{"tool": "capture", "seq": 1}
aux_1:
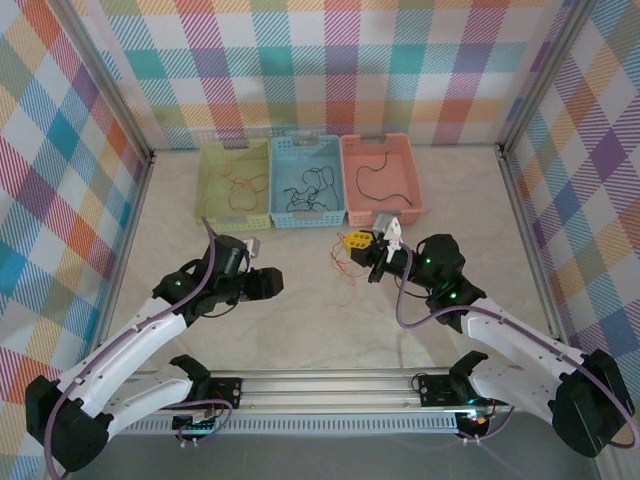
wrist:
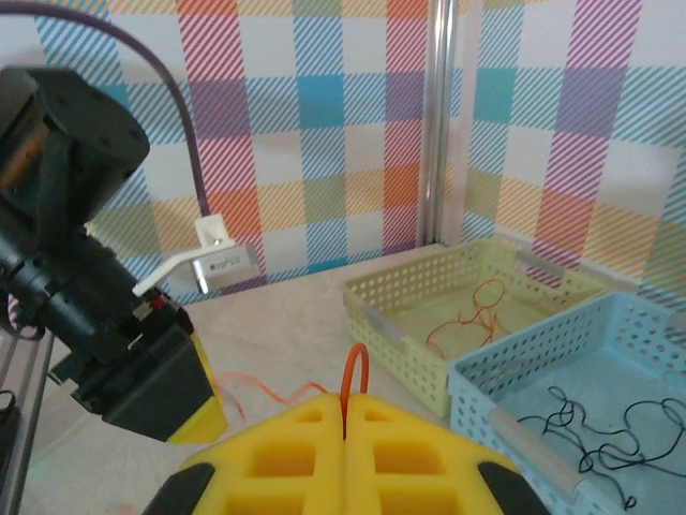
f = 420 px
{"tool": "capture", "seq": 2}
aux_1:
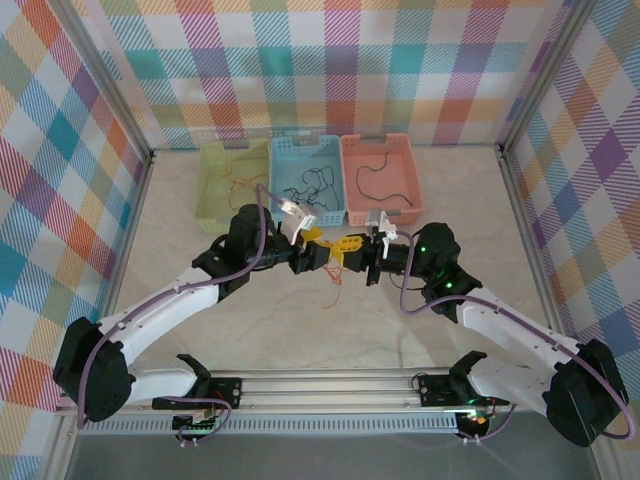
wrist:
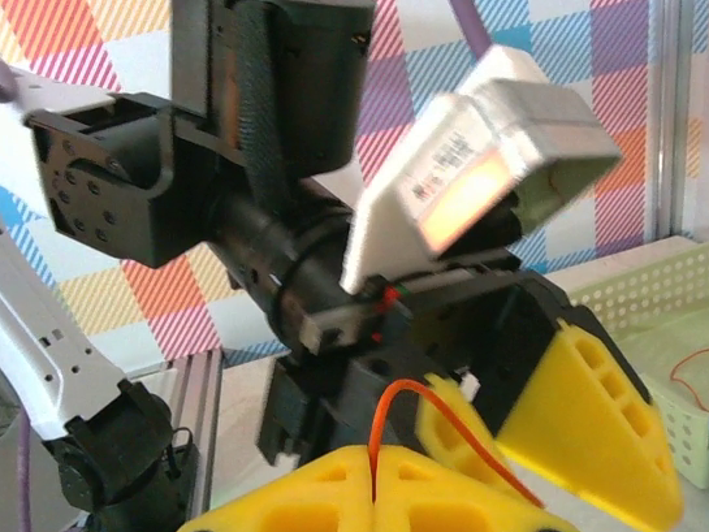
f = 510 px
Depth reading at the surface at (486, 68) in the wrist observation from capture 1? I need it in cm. Its depth is about 72 cm.
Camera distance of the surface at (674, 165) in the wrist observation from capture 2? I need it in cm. The camera is 76 cm from the surface at (674, 165) in the wrist observation from capture 2.
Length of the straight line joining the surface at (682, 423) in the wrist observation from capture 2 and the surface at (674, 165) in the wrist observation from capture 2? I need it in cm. approx 53 cm
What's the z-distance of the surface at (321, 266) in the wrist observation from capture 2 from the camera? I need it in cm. I'd say 17 cm.
